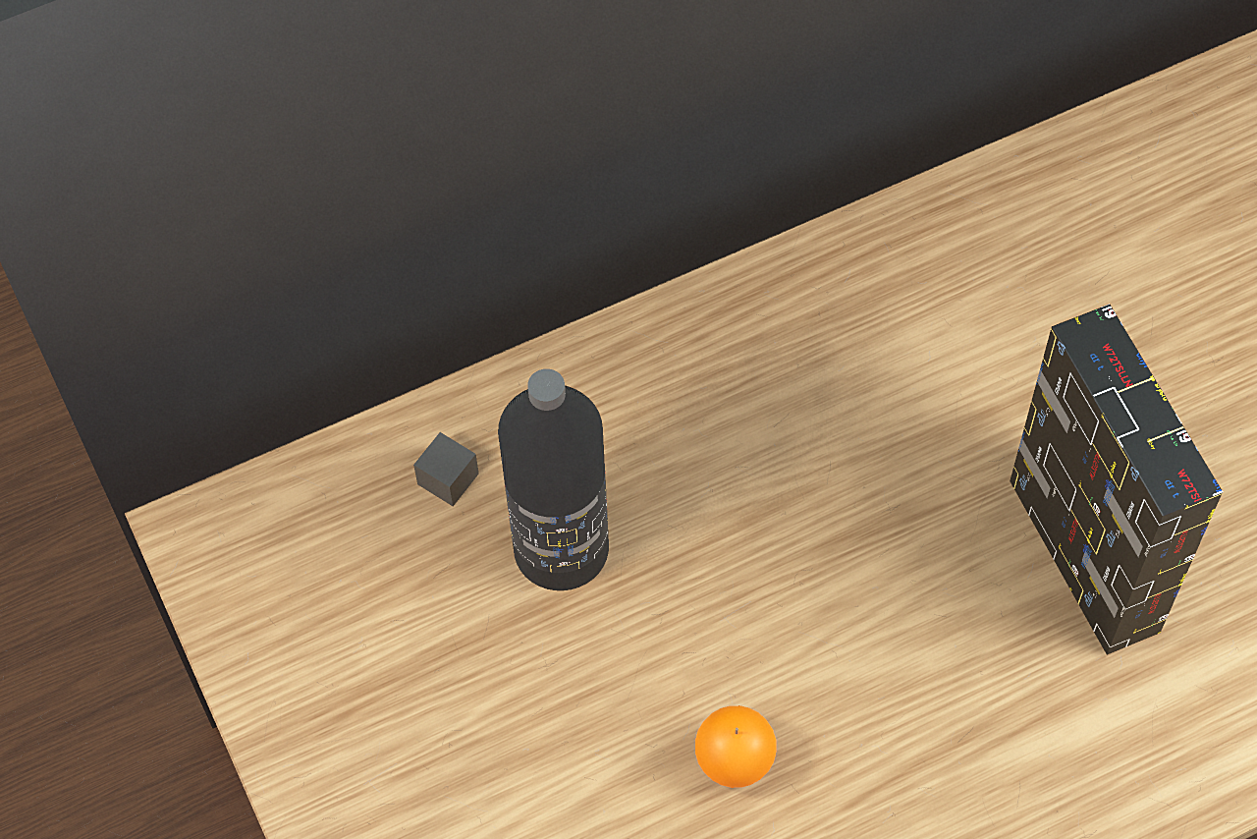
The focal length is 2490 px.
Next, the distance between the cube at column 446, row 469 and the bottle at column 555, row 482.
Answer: 0.23 m
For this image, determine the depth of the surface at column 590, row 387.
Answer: 2.37 m
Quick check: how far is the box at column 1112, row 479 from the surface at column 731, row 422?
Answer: 0.42 m
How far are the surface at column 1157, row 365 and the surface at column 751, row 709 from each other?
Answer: 0.54 m
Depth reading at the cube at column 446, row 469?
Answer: 2.28 m
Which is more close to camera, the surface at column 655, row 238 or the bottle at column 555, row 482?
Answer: the bottle at column 555, row 482
